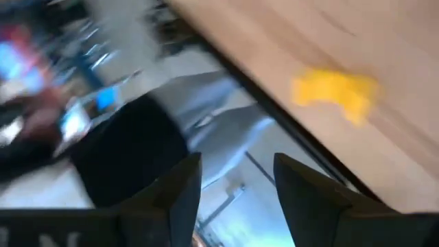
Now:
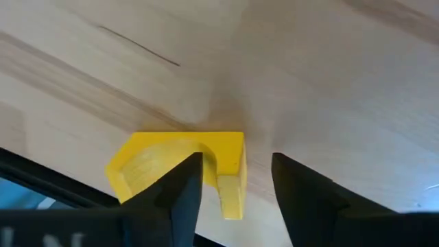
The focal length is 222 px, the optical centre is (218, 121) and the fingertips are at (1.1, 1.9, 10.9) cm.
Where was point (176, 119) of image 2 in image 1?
[339, 64]
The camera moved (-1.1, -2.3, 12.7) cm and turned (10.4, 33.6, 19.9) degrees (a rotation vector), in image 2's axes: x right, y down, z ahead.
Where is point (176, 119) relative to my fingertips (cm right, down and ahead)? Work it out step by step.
Match in image 1: (339, 64)
Lens distortion: small, but the point shifts too little to triangulate reliably
Estimated depth ≈ 11.2 cm
Right of the camera = (x - centre x) * depth / focal length = (176 - 218) * 11.2 / 222 = -2.1 cm
Down from the camera = (y - centre y) * depth / focal length = (119 - 121) * 11.2 / 222 = -0.1 cm
From the fingertips = (right, down, depth) - fingertips = (-2.1, -0.1, 11.2) - (1.1, 1.9, 10.9) = (-3.2, -2.0, 0.3) cm
Would the fingertips close on that exact spot? maybe
